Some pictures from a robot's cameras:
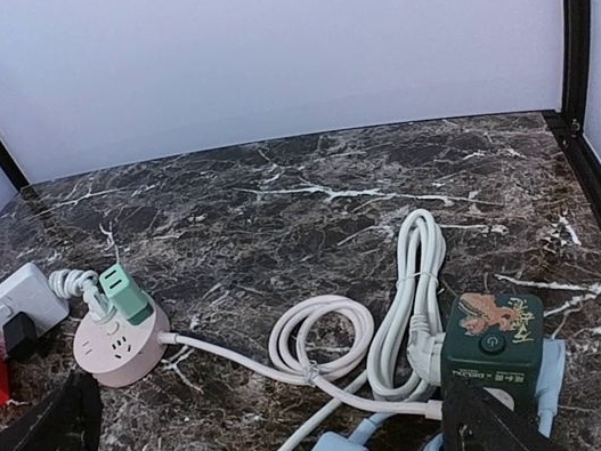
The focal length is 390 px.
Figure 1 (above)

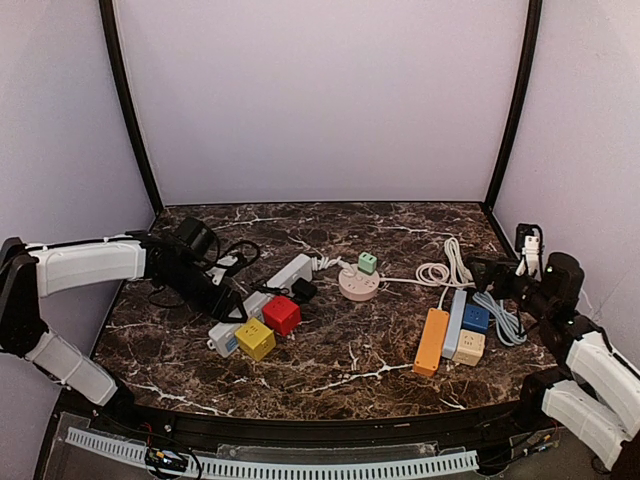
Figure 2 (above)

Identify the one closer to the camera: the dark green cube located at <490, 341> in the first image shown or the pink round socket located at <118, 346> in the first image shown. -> dark green cube
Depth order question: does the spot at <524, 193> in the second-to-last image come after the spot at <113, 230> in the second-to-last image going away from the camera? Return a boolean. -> False
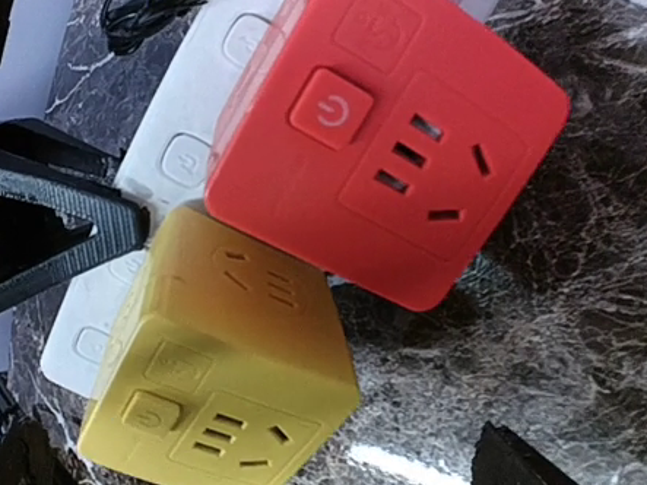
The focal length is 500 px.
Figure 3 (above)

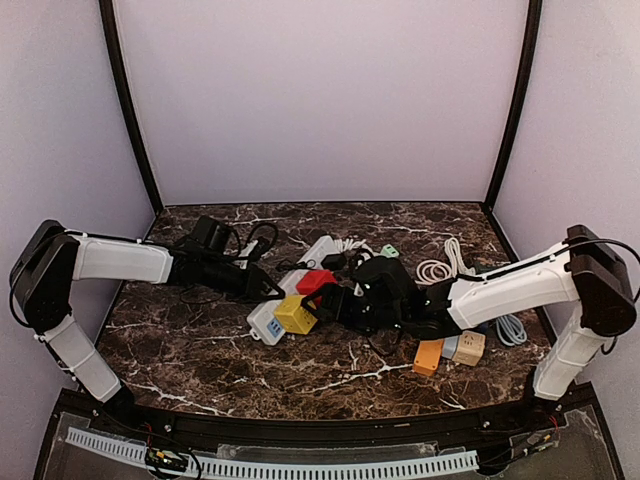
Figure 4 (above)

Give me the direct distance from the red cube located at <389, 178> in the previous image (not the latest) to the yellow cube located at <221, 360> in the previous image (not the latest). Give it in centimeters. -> 5.2
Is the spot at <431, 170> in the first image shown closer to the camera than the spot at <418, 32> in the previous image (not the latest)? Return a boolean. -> False
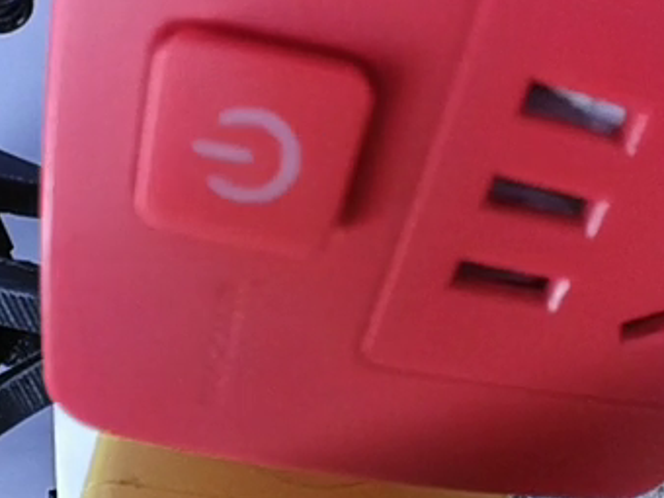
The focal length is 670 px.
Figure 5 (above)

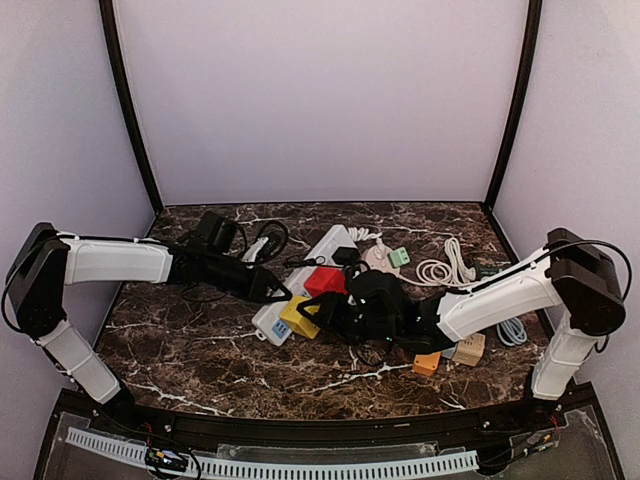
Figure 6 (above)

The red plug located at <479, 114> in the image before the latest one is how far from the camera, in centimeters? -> 4.1
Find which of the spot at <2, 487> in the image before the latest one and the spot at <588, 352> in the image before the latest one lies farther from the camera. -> spot at <2, 487> in the image before the latest one
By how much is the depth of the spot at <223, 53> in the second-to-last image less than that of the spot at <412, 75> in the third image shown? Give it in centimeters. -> 5.2
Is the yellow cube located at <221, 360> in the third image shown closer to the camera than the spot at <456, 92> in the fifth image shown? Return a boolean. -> False
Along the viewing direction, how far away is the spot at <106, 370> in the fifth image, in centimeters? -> 5.3
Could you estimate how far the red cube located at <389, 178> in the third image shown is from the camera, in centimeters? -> 9.9
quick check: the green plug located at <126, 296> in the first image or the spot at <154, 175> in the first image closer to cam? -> green plug located at <126, 296> in the first image
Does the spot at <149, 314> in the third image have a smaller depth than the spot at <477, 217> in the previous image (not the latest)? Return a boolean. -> False
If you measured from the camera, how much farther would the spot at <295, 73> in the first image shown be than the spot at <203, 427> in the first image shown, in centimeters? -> 25.8
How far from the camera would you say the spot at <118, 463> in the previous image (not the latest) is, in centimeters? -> 8.1
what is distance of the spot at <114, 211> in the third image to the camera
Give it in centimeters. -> 14.7
